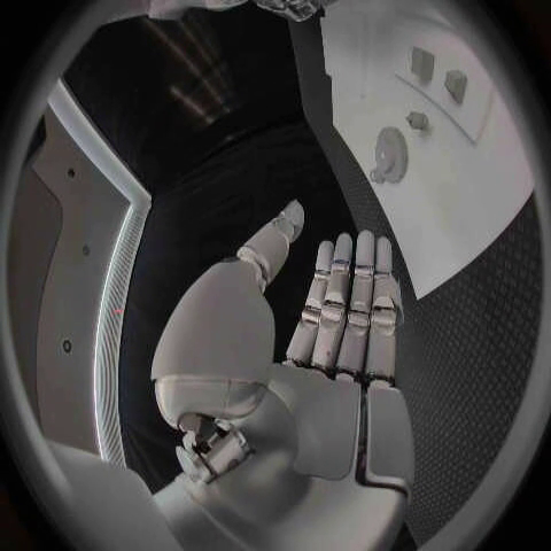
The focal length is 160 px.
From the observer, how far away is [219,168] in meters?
1.28

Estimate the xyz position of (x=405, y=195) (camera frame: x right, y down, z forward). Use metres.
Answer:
(0.164, -0.083, 0.153)

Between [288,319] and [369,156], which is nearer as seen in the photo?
[369,156]

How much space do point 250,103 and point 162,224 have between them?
3.988 feet

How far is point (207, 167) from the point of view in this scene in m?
1.35

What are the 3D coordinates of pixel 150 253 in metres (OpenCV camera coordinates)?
(-1.181, -0.176, 1.183)

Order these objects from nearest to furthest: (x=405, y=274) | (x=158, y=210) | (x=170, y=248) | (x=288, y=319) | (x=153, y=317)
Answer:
(x=405, y=274), (x=288, y=319), (x=153, y=317), (x=170, y=248), (x=158, y=210)

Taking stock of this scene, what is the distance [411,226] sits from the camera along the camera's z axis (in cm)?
15.6

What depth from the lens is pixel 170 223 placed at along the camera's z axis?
122.7 centimetres

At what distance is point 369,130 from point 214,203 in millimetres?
1175

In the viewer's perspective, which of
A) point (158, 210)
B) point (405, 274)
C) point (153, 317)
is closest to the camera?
point (405, 274)

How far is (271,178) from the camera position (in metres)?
1.06

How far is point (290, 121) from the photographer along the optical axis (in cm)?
122.2

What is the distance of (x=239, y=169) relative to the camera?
3.910ft

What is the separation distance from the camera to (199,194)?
1230mm

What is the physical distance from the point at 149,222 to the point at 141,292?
0.71m

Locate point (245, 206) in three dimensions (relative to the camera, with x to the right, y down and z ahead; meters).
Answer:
(-0.226, -0.389, 1.032)

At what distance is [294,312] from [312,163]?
86.3cm

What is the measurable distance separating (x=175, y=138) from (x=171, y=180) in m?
0.47

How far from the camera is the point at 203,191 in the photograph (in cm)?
122.7

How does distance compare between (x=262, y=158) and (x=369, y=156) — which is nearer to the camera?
(x=369, y=156)

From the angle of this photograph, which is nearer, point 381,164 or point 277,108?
point 381,164

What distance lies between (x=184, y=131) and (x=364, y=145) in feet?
5.42
